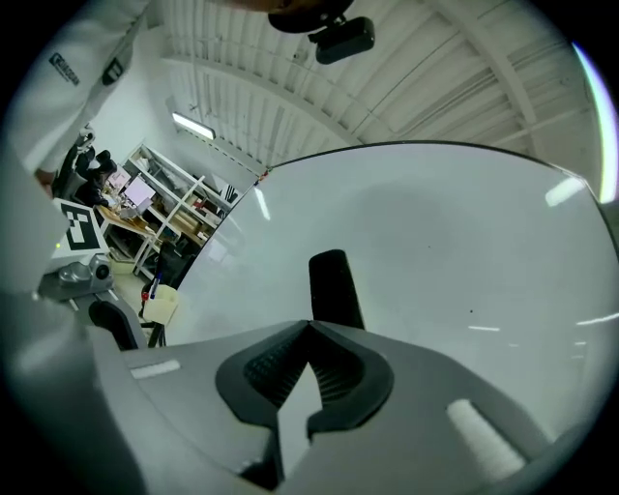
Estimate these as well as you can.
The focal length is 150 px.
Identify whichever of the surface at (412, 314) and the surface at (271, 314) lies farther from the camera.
the surface at (271, 314)
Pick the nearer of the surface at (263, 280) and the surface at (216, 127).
The surface at (263, 280), I think.
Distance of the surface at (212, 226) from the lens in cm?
It's 214.0 centimetres away.
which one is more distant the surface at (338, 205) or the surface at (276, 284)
That would be the surface at (338, 205).
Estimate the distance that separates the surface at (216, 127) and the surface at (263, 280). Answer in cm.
Roughly 484.9 centimetres in a straight line.
